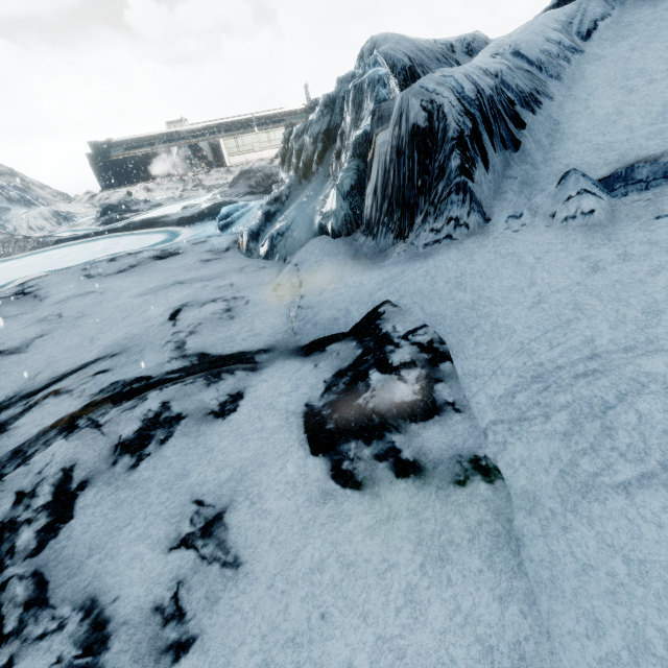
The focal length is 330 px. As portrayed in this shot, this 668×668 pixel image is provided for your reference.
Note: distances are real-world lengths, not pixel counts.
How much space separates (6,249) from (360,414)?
2346 cm

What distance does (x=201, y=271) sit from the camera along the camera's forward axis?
390 inches

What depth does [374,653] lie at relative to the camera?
2.03 meters

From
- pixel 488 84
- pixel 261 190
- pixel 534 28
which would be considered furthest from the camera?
pixel 261 190

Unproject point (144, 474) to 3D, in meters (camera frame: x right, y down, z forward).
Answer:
(-1.83, 1.36, 3.23)

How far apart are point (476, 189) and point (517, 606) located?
16.9 ft

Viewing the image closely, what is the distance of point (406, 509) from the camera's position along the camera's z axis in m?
2.65

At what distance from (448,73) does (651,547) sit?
6.83 m

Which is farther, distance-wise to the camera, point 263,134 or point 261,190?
point 263,134

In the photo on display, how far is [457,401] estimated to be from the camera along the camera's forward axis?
3.31 m

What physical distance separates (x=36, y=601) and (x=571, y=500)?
3.93 meters

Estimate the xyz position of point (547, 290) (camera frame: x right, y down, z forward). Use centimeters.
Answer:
(247, -50, 386)

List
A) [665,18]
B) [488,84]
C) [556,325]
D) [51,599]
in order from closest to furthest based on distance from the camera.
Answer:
[51,599], [556,325], [488,84], [665,18]

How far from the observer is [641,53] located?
6105 mm

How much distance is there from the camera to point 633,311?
3.14 metres

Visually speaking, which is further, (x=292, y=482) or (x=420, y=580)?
(x=292, y=482)

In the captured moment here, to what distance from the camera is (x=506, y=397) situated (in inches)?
125

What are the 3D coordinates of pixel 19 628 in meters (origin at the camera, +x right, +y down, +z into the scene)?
(-2.17, 2.03, 2.30)

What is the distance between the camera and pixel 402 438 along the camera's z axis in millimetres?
3105

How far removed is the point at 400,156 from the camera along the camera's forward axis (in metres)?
6.01

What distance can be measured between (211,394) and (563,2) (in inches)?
855

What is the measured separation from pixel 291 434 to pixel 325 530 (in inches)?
39.5

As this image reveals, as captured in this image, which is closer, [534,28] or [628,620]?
[628,620]
